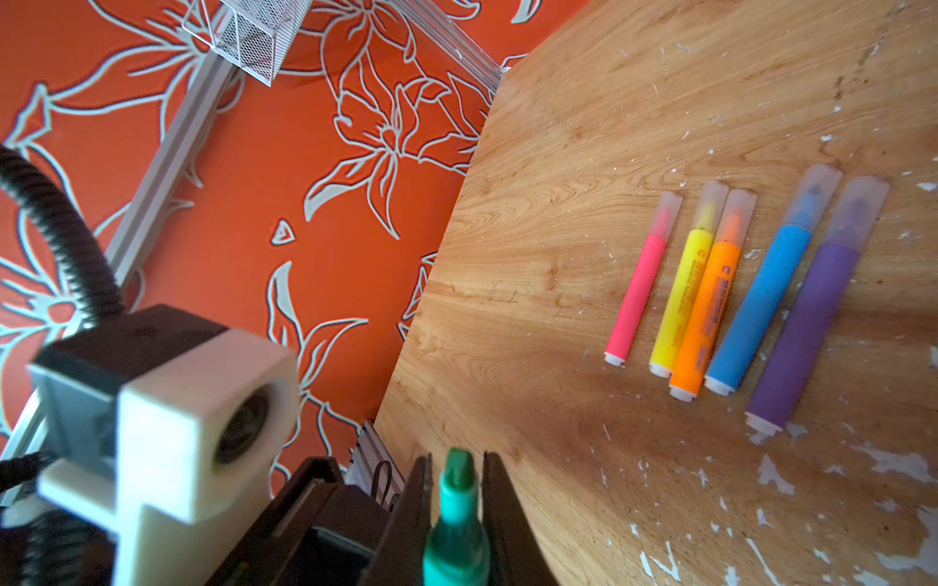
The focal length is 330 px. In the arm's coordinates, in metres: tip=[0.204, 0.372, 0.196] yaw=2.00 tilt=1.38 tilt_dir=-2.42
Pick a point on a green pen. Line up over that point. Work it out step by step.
Green pen: at (457, 528)
Spot straight below the gripper: (454, 471)
Error right in the image ≈ 0.019 m
Error up in the image ≈ -0.015 m
Image right, in the arm's axes = (cos(yaw), sin(yaw)) = (cos(2.00), sin(2.00)) = (-0.416, 0.909)
Image up, in the arm's axes = (-sin(yaw), cos(yaw)) = (-0.909, -0.416)
Move = error right · image right + error up · image up = 0.019 · (-0.416, 0.909) + (-0.015) · (-0.909, -0.416) = (0.006, 0.024) m
Target = tip + move = (0.204, 0.372) + (0.006, 0.024) = (0.210, 0.396) m
Length of the move = √(0.006² + 0.024²) = 0.025 m
Lined up before the move (within 0.02 m)? 0.025 ≥ 0.02, so no
